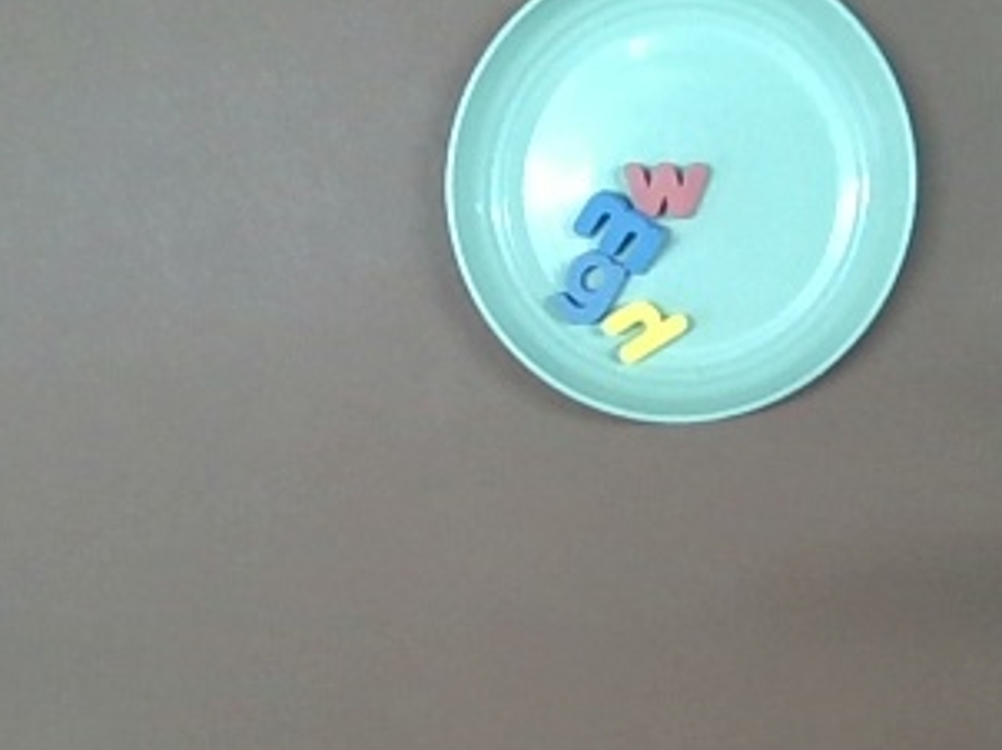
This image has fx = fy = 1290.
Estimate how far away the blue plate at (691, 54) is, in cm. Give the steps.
Real size ~ 19.7 cm
Edges: (449, 182), (914, 182)
Apparent size = 914 - 449 = 465 px
Distance from the camera = focal length * real size / apparent size = 1290 * 19.7 / 465 = 54.7 cm
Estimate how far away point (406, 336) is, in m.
0.591
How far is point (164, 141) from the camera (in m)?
0.582
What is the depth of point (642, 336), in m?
0.574
